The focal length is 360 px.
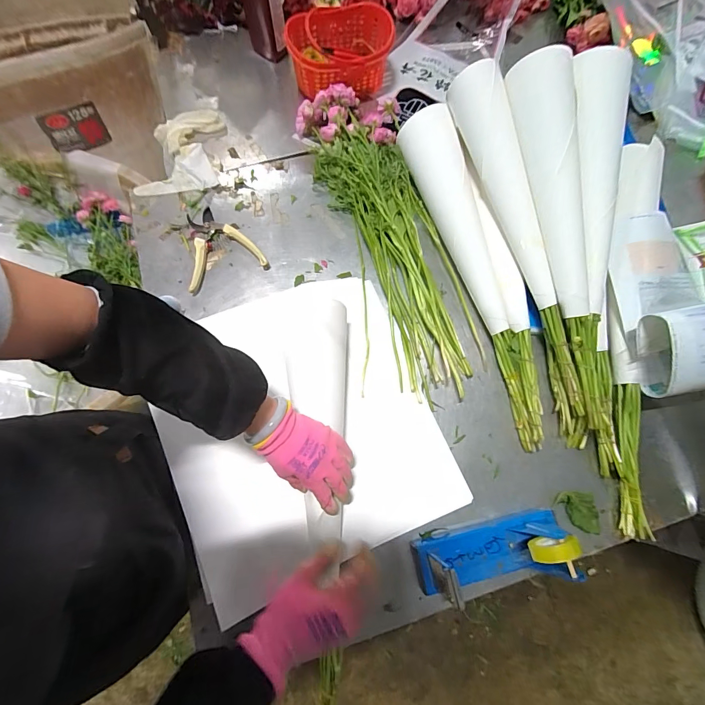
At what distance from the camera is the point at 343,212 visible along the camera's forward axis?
0.655 m

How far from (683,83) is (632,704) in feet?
5.550

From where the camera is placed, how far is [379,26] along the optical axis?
0.720 meters

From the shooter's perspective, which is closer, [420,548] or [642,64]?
[420,548]

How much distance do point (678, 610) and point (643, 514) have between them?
1.124 metres

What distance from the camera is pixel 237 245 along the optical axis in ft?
2.093

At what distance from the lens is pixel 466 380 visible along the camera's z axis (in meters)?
0.578

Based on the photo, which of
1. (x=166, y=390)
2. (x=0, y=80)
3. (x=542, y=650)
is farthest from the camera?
(x=542, y=650)

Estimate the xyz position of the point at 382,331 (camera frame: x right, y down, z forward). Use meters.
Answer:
(0.050, -0.035, 0.596)

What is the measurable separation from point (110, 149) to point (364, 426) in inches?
43.19

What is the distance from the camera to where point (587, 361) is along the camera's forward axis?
527 mm

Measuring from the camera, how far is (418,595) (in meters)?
0.499

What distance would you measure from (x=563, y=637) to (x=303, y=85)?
5.526 feet

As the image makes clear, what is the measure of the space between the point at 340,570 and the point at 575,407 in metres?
0.400

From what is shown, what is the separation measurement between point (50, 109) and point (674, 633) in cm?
238.2

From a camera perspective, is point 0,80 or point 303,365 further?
point 0,80

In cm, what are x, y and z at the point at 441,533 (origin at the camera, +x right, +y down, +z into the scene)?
(12.7, 25.8, 51.9)

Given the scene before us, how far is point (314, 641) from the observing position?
342 millimetres

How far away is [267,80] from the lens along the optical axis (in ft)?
2.571

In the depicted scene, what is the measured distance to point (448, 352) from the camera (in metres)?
0.570

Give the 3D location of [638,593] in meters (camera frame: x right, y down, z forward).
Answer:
(0.904, 0.760, 1.150)

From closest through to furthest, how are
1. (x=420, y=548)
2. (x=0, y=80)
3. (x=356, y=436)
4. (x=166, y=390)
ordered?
(x=166, y=390)
(x=420, y=548)
(x=356, y=436)
(x=0, y=80)

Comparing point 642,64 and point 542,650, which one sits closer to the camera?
point 642,64
